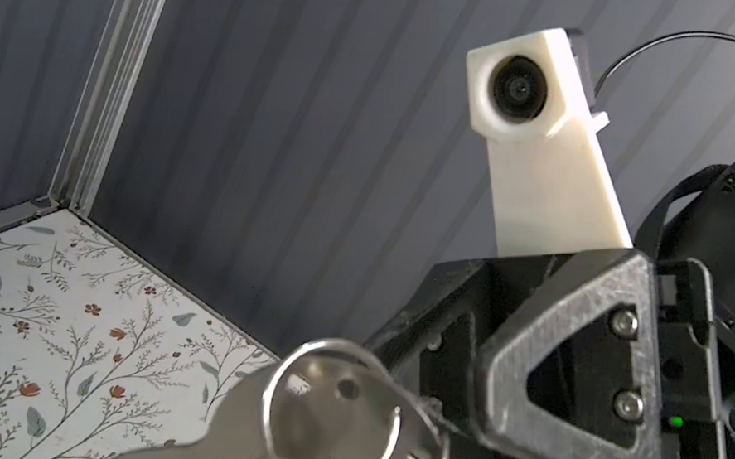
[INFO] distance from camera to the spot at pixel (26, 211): 0.745 m.
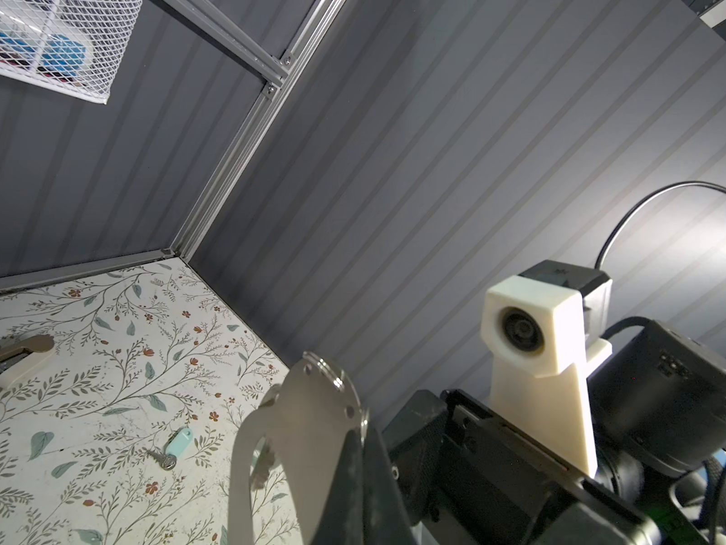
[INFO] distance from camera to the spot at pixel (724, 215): 0.516 m.
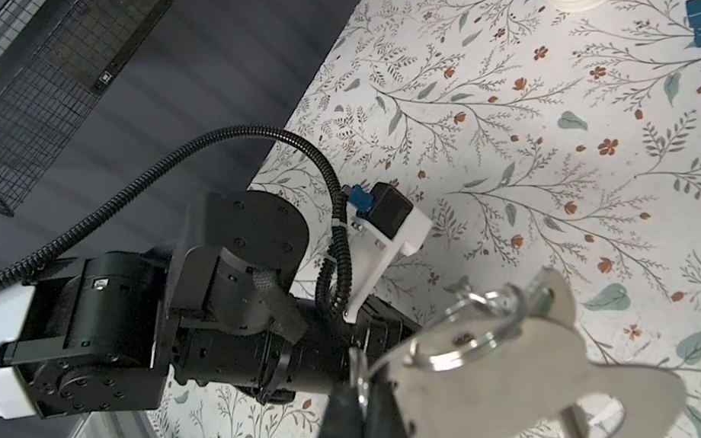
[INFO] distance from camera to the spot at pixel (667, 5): 0.449 m.
